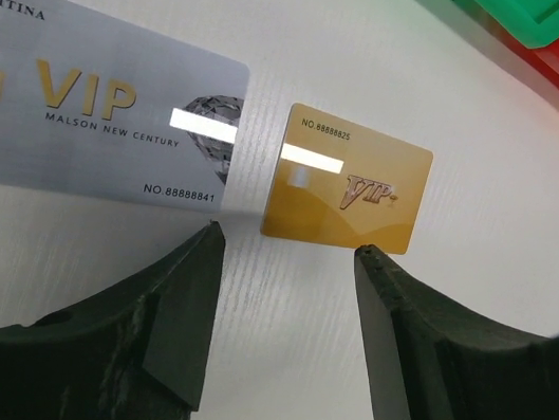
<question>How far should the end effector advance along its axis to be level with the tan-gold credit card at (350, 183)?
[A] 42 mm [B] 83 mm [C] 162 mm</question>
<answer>[A]</answer>
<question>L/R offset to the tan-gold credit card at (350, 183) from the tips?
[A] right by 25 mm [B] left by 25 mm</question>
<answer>[A]</answer>
